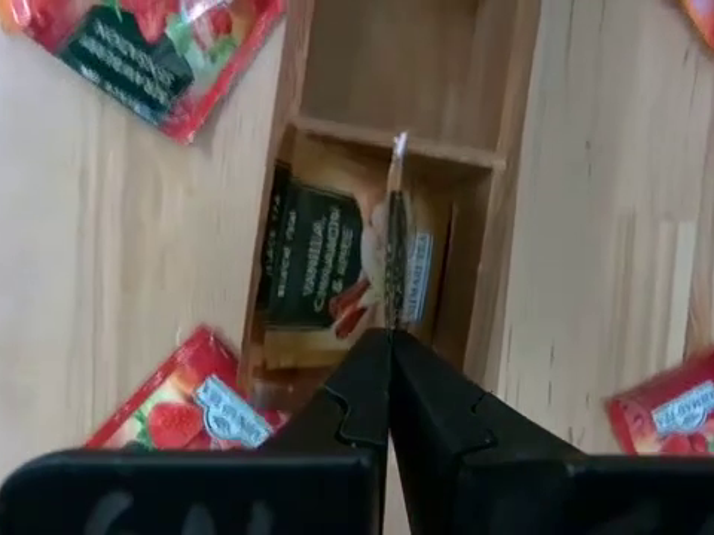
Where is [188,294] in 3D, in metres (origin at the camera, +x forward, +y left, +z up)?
(0.189, 0.067, -0.011)

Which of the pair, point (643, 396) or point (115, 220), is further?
point (643, 396)

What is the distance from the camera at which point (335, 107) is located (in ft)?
0.610

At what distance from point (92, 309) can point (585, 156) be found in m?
0.214

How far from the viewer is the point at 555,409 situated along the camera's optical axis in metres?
0.213

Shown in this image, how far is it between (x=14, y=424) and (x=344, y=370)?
0.554ft

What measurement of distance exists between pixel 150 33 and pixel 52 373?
5.29 inches

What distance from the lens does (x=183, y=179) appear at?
0.187m

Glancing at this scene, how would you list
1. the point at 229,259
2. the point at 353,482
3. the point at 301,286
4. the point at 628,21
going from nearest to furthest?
the point at 353,482, the point at 301,286, the point at 229,259, the point at 628,21

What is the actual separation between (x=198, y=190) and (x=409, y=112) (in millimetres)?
89

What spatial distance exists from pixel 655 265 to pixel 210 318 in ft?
0.642

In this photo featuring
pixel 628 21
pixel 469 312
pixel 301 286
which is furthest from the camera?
pixel 628 21

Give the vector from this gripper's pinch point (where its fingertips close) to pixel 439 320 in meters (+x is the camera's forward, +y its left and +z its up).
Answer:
(0.071, -0.022, 0.000)

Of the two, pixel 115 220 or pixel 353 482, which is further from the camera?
pixel 115 220

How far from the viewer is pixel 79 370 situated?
7.25 inches

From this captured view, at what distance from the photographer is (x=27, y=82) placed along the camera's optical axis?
178 mm

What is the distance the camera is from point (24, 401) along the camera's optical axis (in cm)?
18.2

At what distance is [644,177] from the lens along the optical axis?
21.5 cm

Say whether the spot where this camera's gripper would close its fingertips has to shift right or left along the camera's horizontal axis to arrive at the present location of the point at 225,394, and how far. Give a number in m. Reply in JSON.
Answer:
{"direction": "left", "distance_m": 0.061}

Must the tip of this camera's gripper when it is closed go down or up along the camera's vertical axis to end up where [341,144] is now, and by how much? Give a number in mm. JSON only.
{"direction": "up", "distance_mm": 57}

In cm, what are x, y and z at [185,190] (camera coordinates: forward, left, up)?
(18.8, 6.7, 3.0)

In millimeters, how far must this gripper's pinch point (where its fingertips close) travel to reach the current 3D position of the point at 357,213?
51

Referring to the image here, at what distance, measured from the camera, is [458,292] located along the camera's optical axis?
6.74 inches

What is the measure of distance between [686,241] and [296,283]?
187 mm

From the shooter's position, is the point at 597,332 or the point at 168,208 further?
the point at 597,332

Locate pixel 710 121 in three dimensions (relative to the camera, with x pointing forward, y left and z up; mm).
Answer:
(219, -160, 66)

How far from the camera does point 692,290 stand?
0.220 meters
